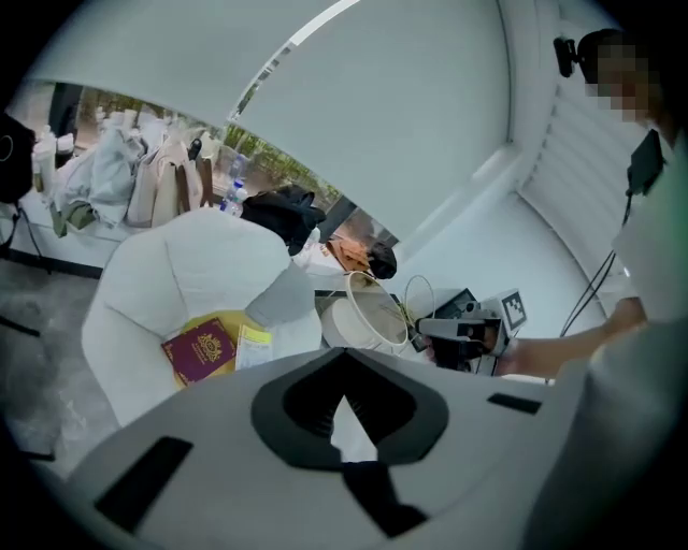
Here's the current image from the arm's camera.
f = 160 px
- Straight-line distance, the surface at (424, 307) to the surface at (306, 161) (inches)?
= 101.0
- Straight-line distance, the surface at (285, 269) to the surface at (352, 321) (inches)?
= 25.3
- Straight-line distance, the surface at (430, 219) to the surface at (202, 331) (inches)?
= 78.1
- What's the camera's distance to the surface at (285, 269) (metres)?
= 0.677
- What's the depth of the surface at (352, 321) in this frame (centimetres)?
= 111.1
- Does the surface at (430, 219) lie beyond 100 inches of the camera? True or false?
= False.
